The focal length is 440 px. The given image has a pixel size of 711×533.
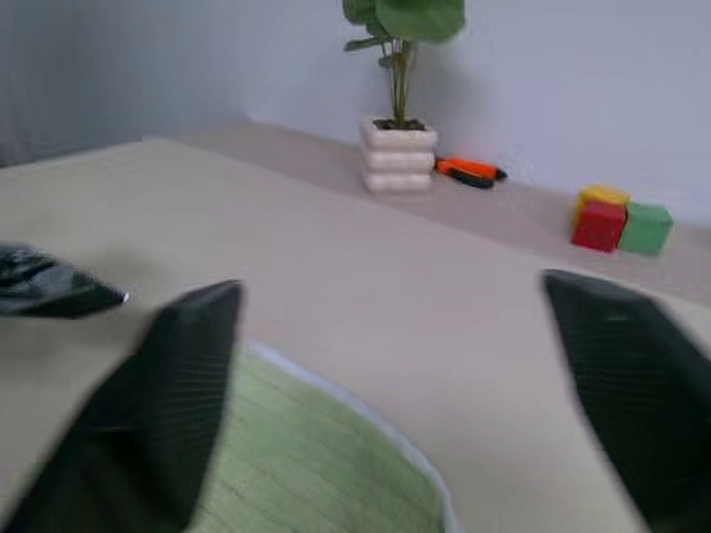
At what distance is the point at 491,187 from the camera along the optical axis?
0.587m

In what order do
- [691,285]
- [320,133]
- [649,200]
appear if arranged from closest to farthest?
[691,285] → [649,200] → [320,133]

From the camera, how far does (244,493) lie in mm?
196

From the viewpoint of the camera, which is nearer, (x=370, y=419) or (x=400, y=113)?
(x=370, y=419)

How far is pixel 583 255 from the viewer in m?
0.422

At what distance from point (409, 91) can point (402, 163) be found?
0.567 ft

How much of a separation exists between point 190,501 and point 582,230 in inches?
18.15

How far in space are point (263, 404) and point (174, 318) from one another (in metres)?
0.170

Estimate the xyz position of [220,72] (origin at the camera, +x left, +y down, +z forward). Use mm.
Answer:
(247, -372, 837)

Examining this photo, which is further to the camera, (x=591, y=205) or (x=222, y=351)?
(x=591, y=205)

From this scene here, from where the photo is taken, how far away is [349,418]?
21.9 centimetres

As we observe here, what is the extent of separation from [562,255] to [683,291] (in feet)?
0.326

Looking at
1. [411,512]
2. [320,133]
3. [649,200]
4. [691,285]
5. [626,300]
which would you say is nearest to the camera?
[626,300]

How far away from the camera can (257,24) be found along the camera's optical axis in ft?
2.505

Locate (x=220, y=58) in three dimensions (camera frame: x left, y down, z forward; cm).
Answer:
(24.4, -39.4, 82.5)

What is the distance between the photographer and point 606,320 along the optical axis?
77mm

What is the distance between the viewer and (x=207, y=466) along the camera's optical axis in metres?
0.079

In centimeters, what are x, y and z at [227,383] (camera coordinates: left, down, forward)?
(2.5, 2.4, 9.1)

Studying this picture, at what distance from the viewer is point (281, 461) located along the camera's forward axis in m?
0.208

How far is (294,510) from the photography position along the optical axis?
0.189 metres

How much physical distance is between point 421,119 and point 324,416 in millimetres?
548
